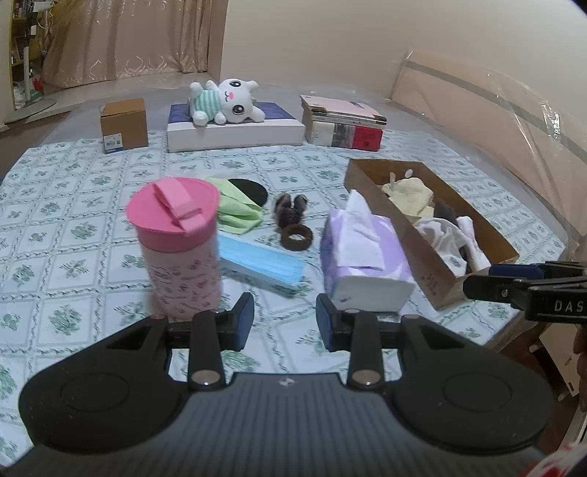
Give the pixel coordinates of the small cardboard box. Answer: (x=125, y=125)
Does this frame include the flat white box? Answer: yep
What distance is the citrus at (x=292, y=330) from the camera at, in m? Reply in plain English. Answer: I can't see the citrus here.
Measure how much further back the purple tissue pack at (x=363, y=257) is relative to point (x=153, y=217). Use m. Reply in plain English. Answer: By about 0.09 metres.
